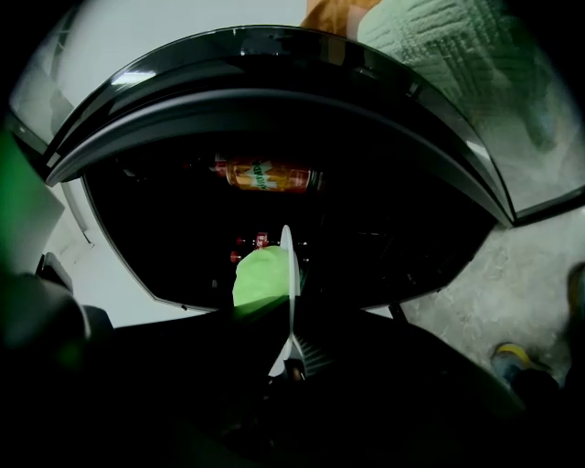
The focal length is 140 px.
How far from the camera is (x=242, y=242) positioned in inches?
14.45

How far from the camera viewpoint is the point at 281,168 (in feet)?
0.514
